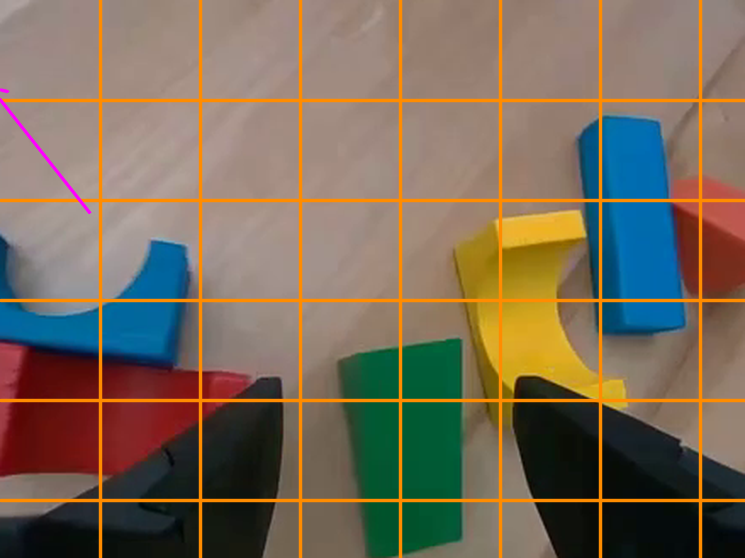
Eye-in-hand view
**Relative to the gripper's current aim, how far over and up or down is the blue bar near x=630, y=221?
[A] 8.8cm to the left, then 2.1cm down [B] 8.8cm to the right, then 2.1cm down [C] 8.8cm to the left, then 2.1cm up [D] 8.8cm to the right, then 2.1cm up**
D

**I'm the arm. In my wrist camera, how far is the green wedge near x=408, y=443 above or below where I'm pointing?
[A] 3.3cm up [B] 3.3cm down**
B

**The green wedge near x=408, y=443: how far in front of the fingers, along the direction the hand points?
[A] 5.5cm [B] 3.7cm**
B

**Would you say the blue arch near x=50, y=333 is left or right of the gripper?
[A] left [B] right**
A

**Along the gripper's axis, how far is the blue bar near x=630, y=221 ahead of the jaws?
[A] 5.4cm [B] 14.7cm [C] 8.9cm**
C

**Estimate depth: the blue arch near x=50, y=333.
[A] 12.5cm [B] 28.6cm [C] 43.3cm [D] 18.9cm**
A

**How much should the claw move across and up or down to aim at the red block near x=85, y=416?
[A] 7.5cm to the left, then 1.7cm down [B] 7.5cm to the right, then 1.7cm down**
A

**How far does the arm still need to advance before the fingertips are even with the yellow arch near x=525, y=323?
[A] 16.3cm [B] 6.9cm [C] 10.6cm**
B

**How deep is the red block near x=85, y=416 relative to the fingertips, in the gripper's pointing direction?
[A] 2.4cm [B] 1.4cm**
A

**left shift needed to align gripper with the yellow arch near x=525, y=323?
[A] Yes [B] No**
B

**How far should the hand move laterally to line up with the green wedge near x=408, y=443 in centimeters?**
0.8cm to the right.

